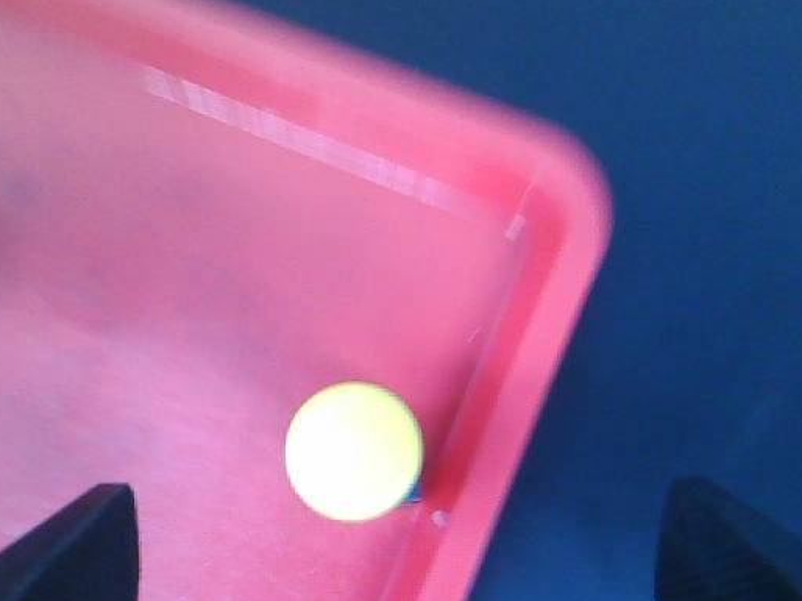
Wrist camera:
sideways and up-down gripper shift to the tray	Left 8.9 centimeters; up 0.3 centimeters
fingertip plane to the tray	23.3 centimeters
